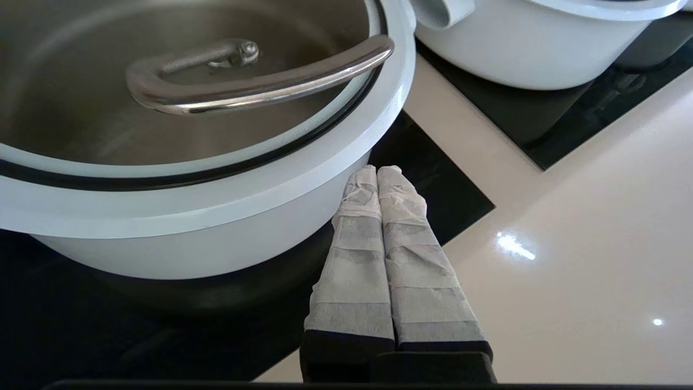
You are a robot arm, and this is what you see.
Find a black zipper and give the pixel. Black zipper not found
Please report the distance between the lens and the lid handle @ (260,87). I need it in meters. 0.132
